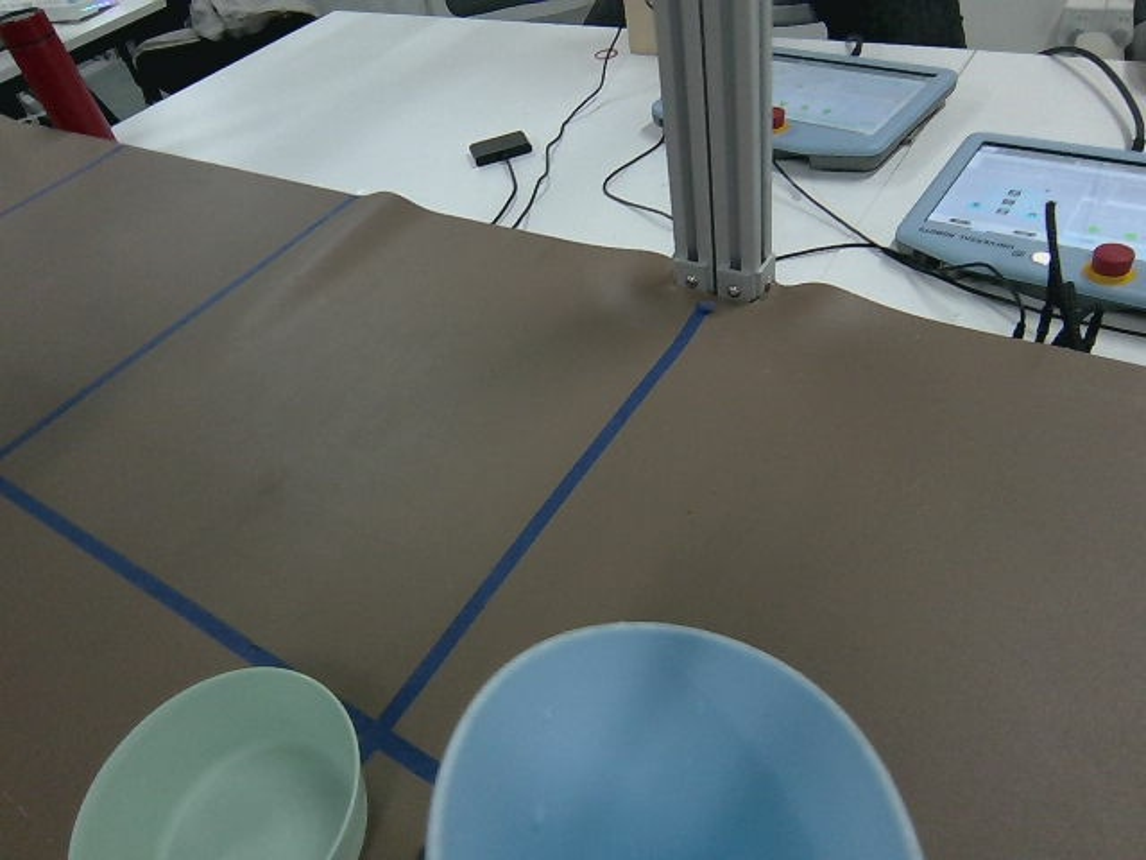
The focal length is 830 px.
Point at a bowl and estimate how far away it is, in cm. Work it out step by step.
Position in the image: (240, 769)
Edges: (104, 764), (359, 764)
Apparent size = 359 − 104 = 255 px
Real size ≈ 11.2 cm
Distance from the camera = focal length × real size ÷ apparent size = 830 × 11.2 ÷ 255 = 36.5 cm
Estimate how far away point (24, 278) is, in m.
0.802
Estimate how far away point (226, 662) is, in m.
0.442
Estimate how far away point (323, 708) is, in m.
0.373
